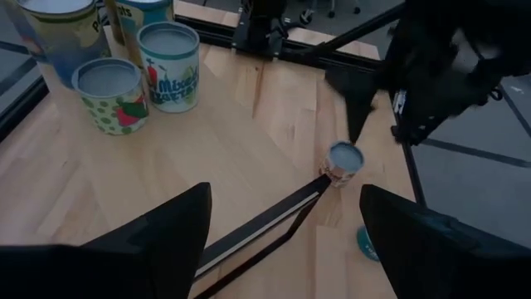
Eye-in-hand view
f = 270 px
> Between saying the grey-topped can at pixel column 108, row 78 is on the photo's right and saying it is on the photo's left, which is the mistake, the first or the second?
the first
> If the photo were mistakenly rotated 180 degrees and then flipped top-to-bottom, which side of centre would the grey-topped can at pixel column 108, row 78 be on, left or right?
right
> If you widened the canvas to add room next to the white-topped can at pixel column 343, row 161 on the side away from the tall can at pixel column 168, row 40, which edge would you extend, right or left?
right
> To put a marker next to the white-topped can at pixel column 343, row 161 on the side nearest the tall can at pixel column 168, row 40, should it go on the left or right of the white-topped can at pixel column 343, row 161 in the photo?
left
